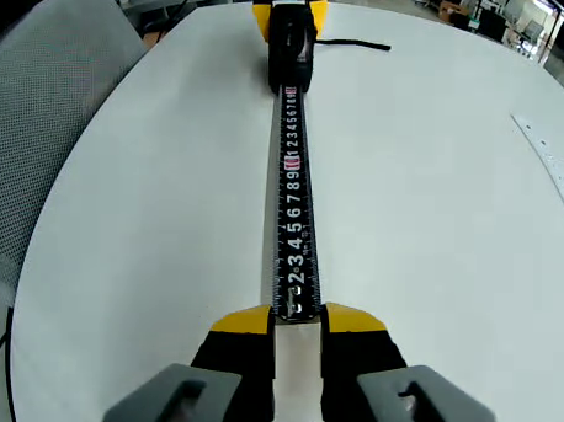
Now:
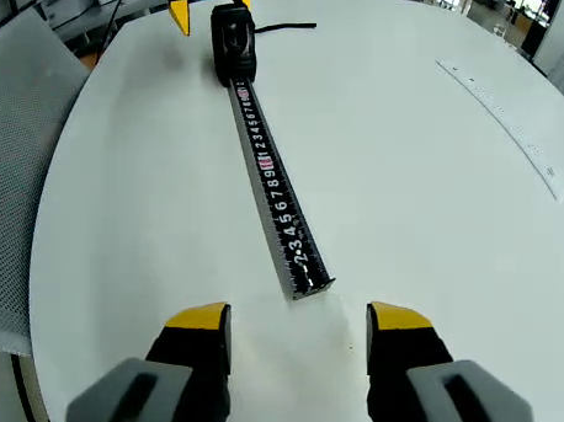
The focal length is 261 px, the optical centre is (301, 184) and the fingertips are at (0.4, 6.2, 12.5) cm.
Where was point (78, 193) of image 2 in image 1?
[101, 169]
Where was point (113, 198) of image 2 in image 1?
[132, 185]
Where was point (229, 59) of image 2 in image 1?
[284, 62]
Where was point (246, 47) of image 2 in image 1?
[303, 51]
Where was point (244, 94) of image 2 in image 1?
[291, 92]
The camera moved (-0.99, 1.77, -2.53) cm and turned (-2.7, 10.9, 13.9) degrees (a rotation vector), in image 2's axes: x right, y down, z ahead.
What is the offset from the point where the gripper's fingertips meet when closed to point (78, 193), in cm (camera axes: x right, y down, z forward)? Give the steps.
Same point in image 1: (101, 169)
Lens distortion: too large to triangulate
Estimated depth ≈ 17.5 cm
Right of the camera ≈ -20.5 cm
Down from the camera ≈ 0.9 cm
From the fingertips = (right, down, depth) - fingertips = (-20.5, 0.9, 17.5) - (0.4, 6.2, 12.5) = (-20.9, -5.3, 5.0) cm
Is that point where the fingertips would close? no
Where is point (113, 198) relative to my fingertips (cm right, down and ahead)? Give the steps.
Same point in image 1: (132, 185)
Lens distortion: too large to triangulate
Estimated depth ≈ 17.7 cm
Right of the camera ≈ -15.6 cm
Down from the camera ≈ 1.2 cm
From the fingertips = (right, down, depth) - fingertips = (-15.6, 1.2, 17.7) - (0.4, 6.2, 12.5) = (-16.0, -5.0, 5.2) cm
Is that point where the fingertips would close? no
